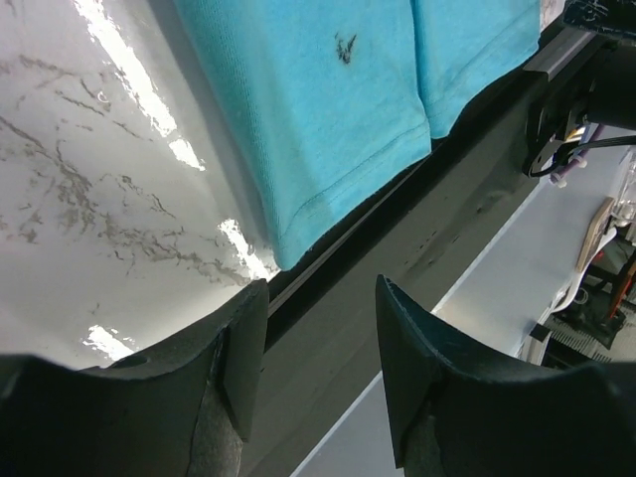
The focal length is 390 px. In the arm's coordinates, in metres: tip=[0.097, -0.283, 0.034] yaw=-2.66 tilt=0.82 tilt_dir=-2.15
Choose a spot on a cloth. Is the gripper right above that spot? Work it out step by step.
Cloth: pixel (312, 79)
Where the gripper would land: (289, 269)
Offset right in the picture ~ 0.017 m
Offset up in the picture ~ 0.071 m
Picture right, in the arm's axes = (cos(yaw), sin(yaw)) = (cos(-2.66), sin(-2.66)) = (-0.886, -0.463)
Picture up, in the arm's axes = (-sin(yaw), cos(yaw)) = (0.463, -0.886)
Move = offset right * picture right + offset up * picture up = 0.017 * (-0.886, -0.463) + 0.071 * (0.463, -0.886) = (0.018, -0.071) m
New position = tip + move = (0.097, -0.283) + (0.018, -0.071) = (0.115, -0.354) m
Distance to move = sqrt(0.018**2 + (-0.071)**2) = 0.073 m
Lined up (within 0.02 m)? 0.073 >= 0.02, so no
